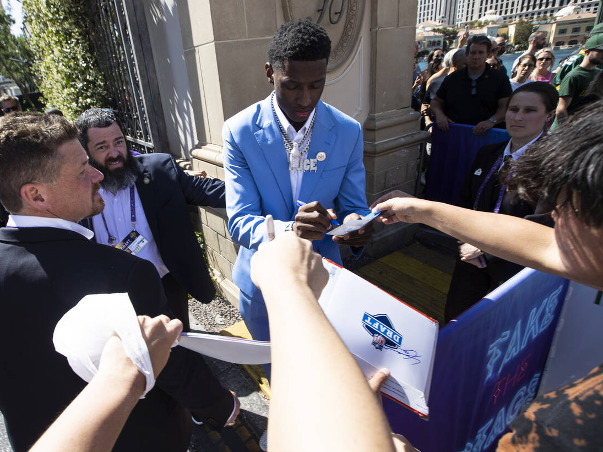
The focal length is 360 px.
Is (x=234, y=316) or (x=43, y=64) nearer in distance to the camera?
(x=234, y=316)

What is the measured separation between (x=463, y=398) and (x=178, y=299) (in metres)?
2.17

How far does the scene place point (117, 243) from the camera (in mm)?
2462

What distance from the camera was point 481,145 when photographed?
449 cm

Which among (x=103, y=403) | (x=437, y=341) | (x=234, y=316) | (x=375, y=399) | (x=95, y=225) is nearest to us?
(x=375, y=399)

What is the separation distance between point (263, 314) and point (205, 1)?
7.45ft

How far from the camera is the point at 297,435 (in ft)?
1.94

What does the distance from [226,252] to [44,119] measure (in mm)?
2111

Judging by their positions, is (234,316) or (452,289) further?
(234,316)

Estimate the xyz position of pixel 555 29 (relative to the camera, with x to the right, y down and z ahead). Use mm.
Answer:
(54597, -42247, 76997)

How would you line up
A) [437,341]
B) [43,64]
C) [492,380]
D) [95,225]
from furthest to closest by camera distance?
1. [43,64]
2. [95,225]
3. [492,380]
4. [437,341]

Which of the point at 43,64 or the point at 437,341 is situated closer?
the point at 437,341

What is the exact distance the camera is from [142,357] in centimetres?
97

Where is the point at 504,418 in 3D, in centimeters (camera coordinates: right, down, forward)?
(104, 99, 184)

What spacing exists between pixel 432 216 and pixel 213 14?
2.19 m

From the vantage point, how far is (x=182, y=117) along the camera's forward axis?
143 inches

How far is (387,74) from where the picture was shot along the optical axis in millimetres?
3974

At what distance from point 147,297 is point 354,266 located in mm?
3140

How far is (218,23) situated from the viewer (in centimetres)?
272

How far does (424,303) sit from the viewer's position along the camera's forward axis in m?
3.68

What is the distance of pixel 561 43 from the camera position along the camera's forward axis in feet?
209

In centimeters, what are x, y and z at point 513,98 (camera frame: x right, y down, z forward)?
(158, -95, 267)

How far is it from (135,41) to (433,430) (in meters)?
3.96
